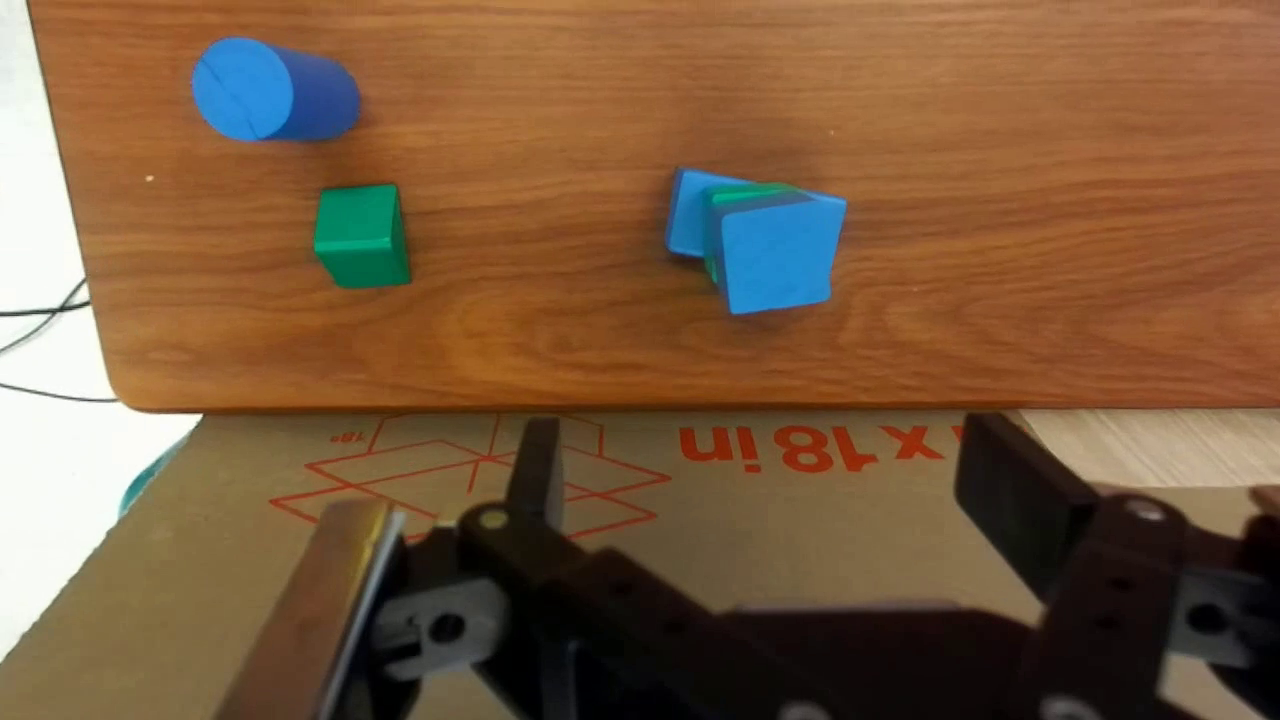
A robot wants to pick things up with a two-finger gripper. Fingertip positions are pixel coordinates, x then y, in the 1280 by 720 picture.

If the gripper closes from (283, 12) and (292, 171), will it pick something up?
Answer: Yes

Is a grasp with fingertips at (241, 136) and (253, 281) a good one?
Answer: No

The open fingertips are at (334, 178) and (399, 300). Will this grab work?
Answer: No

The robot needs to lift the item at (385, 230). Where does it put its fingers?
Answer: [[301, 243], [433, 238]]

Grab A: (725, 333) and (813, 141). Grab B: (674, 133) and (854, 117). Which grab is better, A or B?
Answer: A

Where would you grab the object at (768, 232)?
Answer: [[681, 247], [852, 235]]

